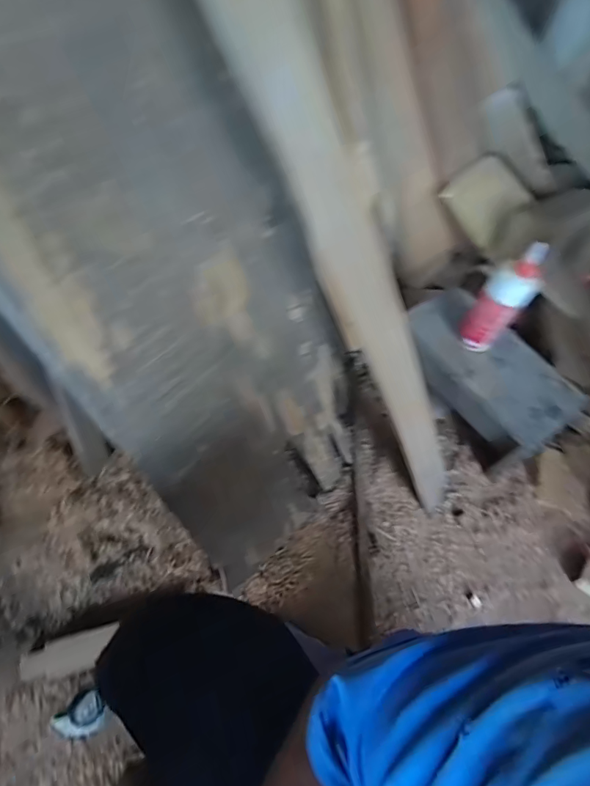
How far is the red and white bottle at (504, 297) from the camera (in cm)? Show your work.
Endpoints: (548, 245), (462, 342)
True span ≈ 23.0 cm
Span in the image = √((548 - 462)² + (342 - 245)²) = 130 px
Focal length ≈ 460 px
Distance = focal length · true span / span in the image = 460 · 23.0 / 130 = 81.4 cm
